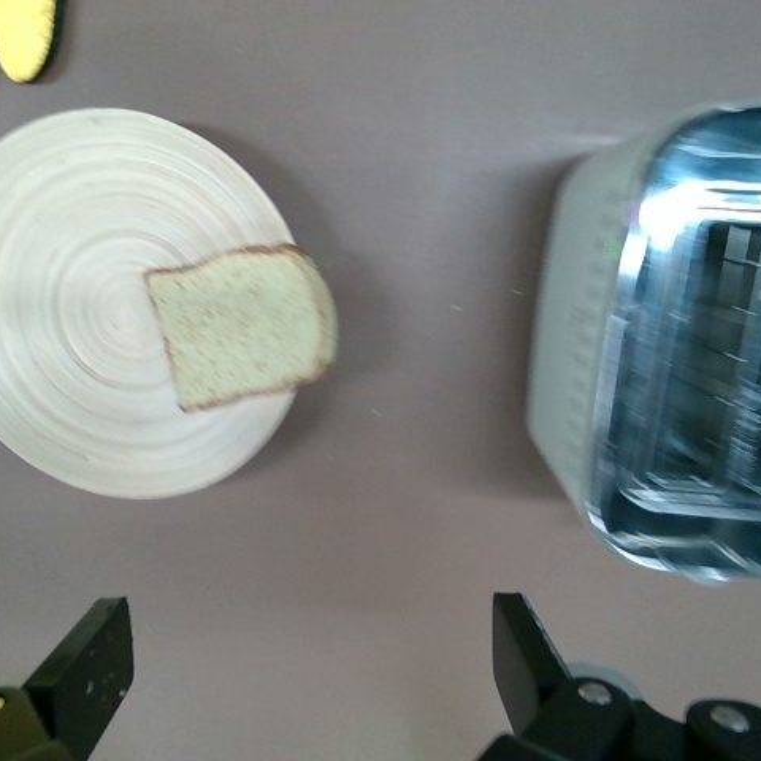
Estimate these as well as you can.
[request] Which side of the fingers is the toaster at pixel [692, 389] on, and how far over?
[reply] 209mm right.
[request] how about the toaster at pixel [692, 389], up or down from the gripper's centerline in the gripper cam?
[reply] Up.
[request] Check whether the bread at pixel [248, 324] sits less than 600mm away from the jaw tips. Answer yes or no.
[reply] Yes.
[request] On which side, left or right, of the fingers is the plate at pixel [92, 197]?
[reply] Left.
[request] From the camera, how far is the plate at pixel [92, 197]?
[reply] ~471mm.
